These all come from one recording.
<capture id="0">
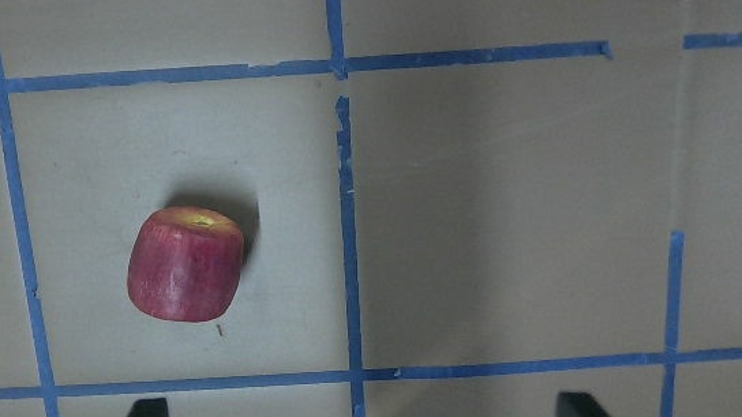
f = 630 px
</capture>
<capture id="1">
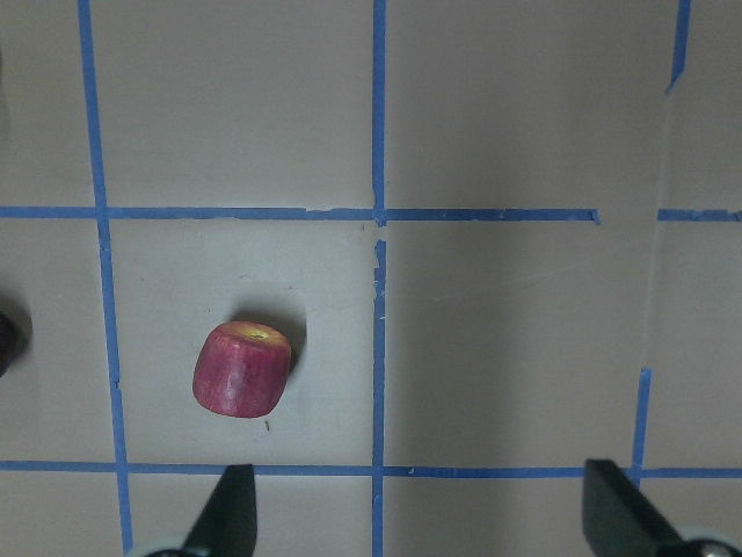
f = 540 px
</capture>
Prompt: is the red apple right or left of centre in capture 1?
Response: left

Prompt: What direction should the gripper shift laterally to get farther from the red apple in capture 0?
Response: right

